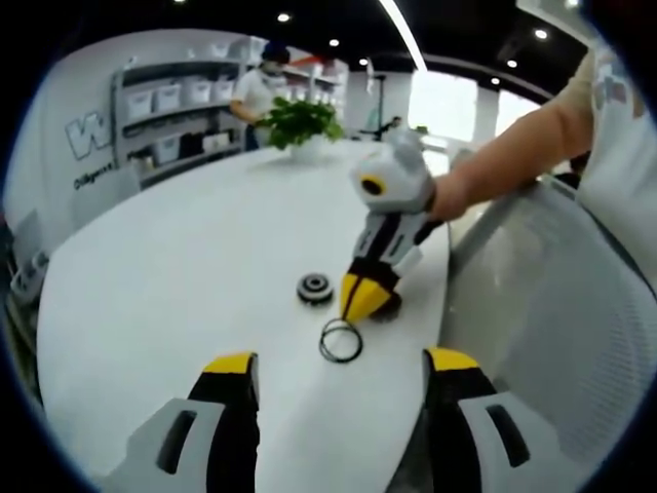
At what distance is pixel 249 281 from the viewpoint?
0.280 meters

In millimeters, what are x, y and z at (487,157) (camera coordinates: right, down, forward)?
(205, -128, 223)

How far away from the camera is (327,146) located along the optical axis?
4.376 ft

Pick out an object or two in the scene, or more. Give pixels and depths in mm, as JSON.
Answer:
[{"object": "metal wheel", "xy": [315, 289], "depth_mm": 247}, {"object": "potted plant", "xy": [297, 120], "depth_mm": 735}]

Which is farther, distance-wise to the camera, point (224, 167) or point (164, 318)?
point (224, 167)

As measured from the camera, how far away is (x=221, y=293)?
0.258 metres

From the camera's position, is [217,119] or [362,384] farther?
[217,119]

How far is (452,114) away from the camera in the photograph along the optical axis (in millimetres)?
3557

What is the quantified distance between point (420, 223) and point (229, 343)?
0.233m

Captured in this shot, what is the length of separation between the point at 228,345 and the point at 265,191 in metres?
0.467

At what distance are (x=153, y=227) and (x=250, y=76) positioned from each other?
1496mm

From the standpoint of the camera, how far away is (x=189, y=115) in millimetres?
1637

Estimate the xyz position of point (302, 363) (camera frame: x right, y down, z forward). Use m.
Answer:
(-0.032, 0.107, 0.190)

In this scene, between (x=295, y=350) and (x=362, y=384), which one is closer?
(x=362, y=384)

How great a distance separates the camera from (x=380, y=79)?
1603 mm

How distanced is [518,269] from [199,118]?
9.373 feet

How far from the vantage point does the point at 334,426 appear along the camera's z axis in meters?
0.140

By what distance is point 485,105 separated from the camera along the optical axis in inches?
120.93
